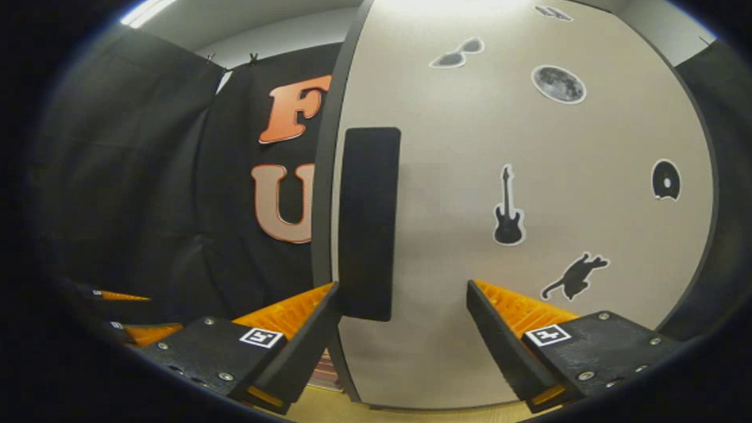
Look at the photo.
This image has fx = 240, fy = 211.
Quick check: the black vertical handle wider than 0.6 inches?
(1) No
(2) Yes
(2) Yes
